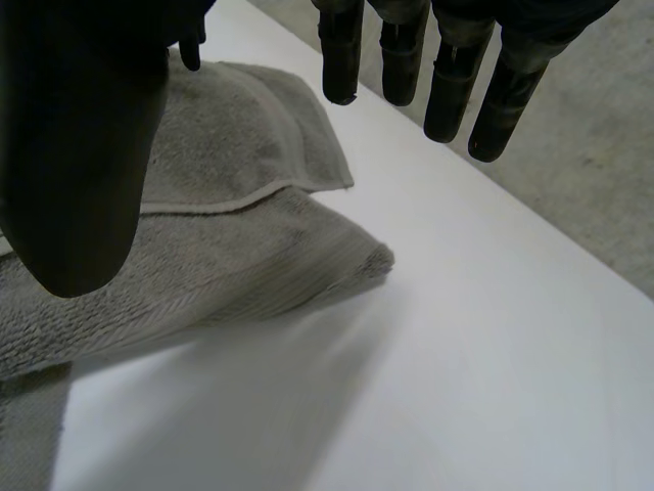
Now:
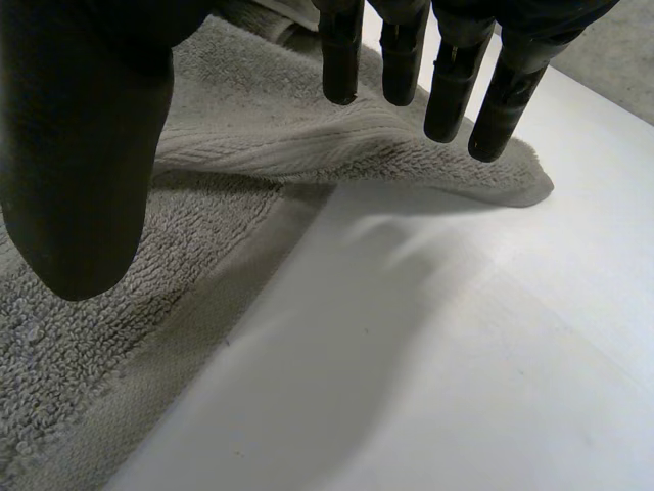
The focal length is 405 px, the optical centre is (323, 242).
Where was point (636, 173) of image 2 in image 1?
[434, 202]
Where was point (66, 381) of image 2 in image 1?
out of view
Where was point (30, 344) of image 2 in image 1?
out of view
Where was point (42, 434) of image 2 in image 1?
out of view
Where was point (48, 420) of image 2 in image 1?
out of view
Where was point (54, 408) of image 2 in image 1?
out of view
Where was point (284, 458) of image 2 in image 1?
out of view
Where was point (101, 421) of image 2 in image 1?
out of view
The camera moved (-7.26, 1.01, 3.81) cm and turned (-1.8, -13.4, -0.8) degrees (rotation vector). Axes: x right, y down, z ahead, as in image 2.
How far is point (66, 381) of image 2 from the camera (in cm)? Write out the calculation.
Same point in image 1: out of view, so can't triangulate
Estimated depth: about 11.3 cm
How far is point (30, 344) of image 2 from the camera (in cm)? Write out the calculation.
Same point in image 1: out of view, so can't triangulate
Estimated depth: about 11.7 cm
